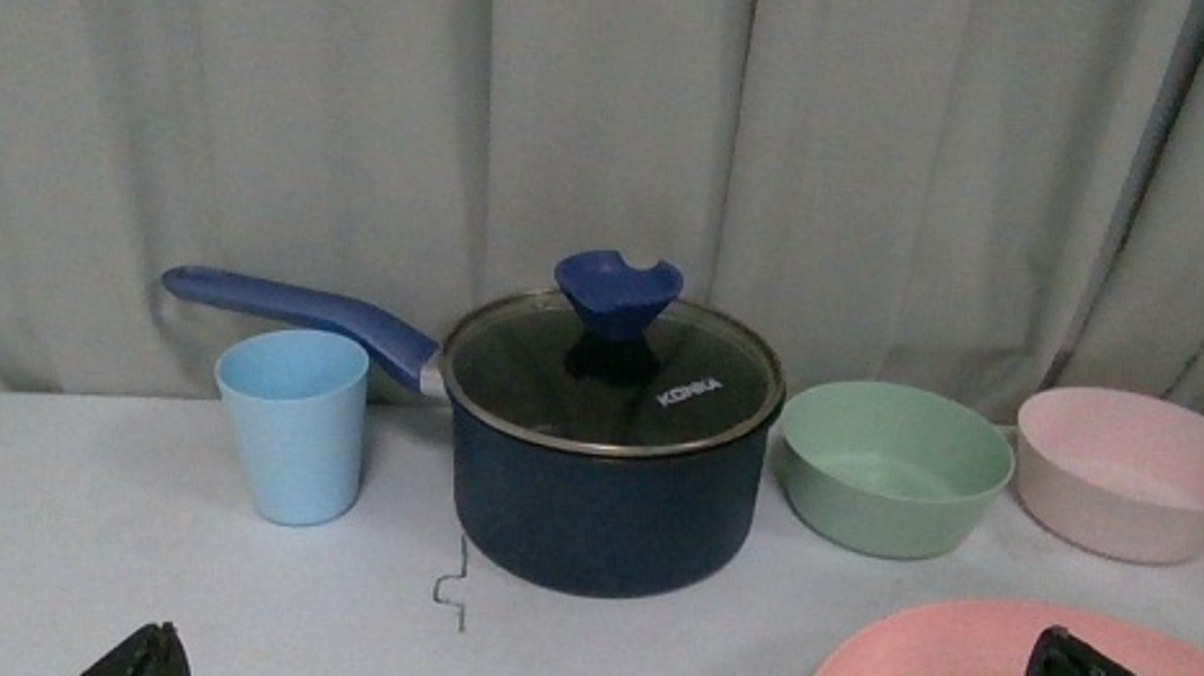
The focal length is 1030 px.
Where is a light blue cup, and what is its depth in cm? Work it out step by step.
Pixel: (313, 375)
Endpoints: (291, 331), (291, 525)
Apparent span = 525 - 331 = 194 px
Physical span ≈ 10.3 cm
Distance from the camera = focal length · physical span / apparent span = 1030 · 10.3 / 194 = 54.7 cm
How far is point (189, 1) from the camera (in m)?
0.504
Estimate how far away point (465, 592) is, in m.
0.506
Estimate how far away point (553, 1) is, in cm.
48.6
